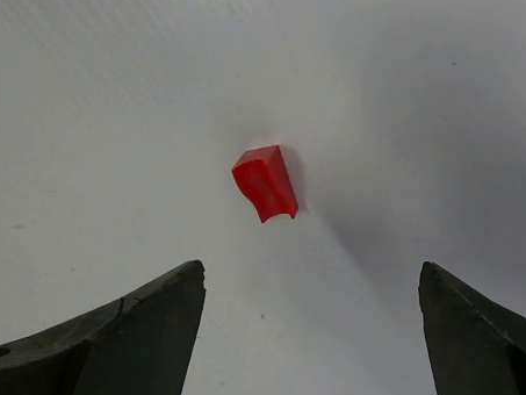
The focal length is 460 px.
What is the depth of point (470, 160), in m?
0.185
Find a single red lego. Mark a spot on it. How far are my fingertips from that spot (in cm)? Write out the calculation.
Where the fingertips would meet: pixel (309, 271), depth ~ 14.9 cm
Single red lego: pixel (264, 182), depth ~ 18.9 cm
Ahead = object depth - fingertip depth = 18.9 - 14.9 = 4.0 cm
Right of the fingertips ~ -2.0 cm
Down from the fingertips ~ -3.2 cm
Straight-line distance = sqrt(ahead**2 + right**2 + down**2) = sqrt(4.0**2 + (-2.0)**2 + (-3.2)**2) = 5.5 cm
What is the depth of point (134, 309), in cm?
9.9
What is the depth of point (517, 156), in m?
0.181
